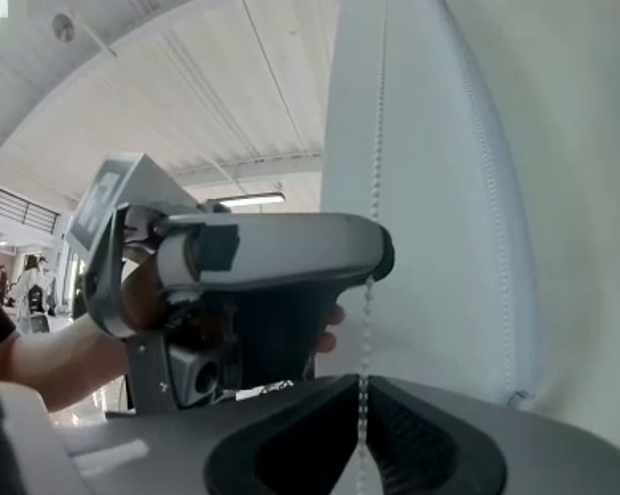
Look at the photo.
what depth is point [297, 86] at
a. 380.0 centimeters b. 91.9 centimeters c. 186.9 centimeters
c. 186.9 centimeters

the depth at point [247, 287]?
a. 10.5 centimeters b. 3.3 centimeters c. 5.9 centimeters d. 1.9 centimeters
a. 10.5 centimeters

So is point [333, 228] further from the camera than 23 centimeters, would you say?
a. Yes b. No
b. No

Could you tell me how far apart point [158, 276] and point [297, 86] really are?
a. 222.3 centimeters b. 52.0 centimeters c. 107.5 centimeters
a. 222.3 centimeters

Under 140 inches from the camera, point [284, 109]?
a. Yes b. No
a. Yes

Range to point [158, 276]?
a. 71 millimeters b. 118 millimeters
b. 118 millimeters

